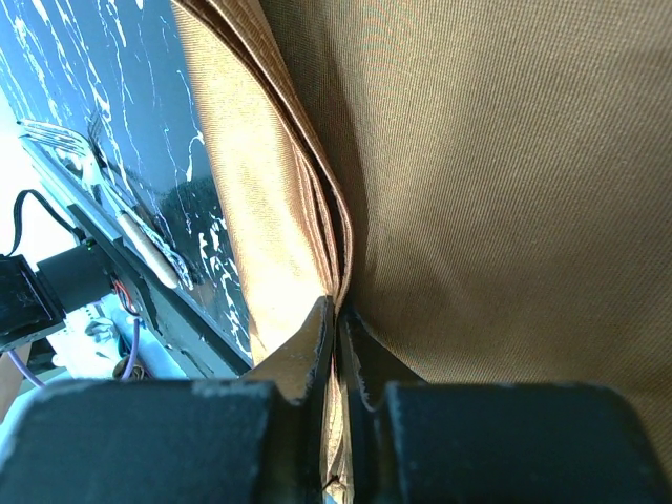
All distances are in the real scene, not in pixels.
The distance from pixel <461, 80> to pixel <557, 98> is 0.7 inches.
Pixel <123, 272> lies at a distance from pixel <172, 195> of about 8.5 inches.
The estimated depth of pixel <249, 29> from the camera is 4.1 inches.
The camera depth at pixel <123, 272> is 16.2 inches.
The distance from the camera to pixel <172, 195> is 9.4 inches.
